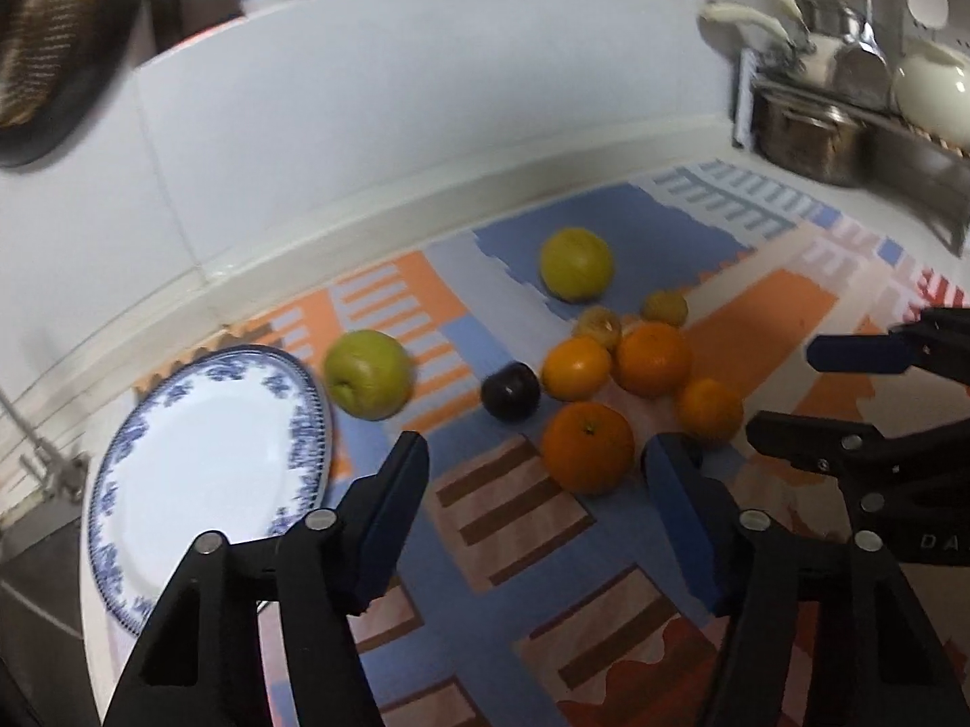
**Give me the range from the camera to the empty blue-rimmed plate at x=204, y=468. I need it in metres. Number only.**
0.184

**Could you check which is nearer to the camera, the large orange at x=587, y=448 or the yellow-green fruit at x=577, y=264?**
large orange

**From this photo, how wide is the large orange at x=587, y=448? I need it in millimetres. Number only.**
41

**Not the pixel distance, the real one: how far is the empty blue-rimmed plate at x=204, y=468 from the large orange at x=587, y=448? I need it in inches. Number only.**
9.0

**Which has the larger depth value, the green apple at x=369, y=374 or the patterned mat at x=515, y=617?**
green apple

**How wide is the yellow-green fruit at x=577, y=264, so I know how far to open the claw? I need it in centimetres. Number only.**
5.0

